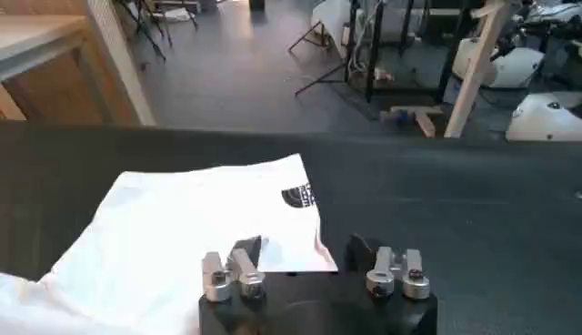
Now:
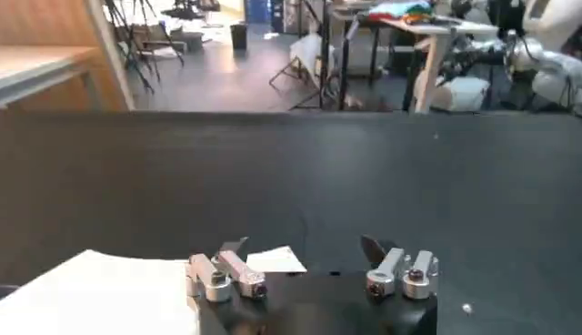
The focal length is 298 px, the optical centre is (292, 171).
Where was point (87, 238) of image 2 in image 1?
out of view
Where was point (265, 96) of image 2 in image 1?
[283, 65]
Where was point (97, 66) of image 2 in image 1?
[88, 40]
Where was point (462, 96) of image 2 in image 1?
[511, 70]
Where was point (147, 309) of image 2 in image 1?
out of view
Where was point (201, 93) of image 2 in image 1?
[215, 61]
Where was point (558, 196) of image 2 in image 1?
out of view
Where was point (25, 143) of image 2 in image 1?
out of view
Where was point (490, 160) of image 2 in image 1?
out of view
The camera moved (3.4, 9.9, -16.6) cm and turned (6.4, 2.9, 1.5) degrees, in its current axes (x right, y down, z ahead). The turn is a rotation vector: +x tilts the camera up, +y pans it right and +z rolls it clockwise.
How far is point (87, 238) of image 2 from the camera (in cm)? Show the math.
Same point in image 1: out of view, so can't triangulate
Depth ≈ 26.8 cm
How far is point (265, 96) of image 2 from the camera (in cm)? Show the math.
Same point in image 1: (283, 65)
Lens distortion: small
With the camera's turn undone = (283, 65) rotated by (-6.4, -2.9, -1.5) degrees = (266, 101)
Shift in y = 101 - 96 = 5 px, too small to triangulate
Depth ≈ 316.0 cm
